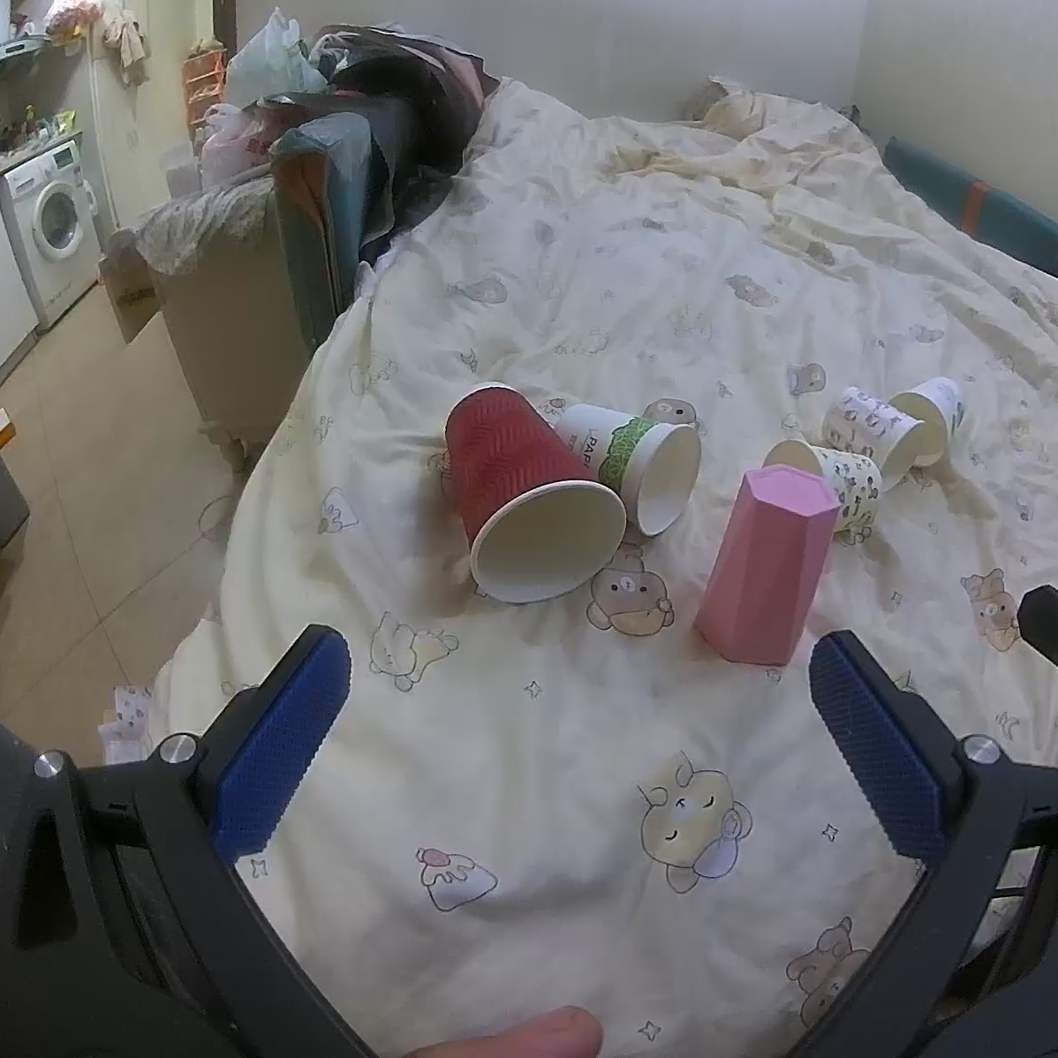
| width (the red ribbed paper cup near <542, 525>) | 7 centimeters |
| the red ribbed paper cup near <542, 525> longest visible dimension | 12 centimeters |
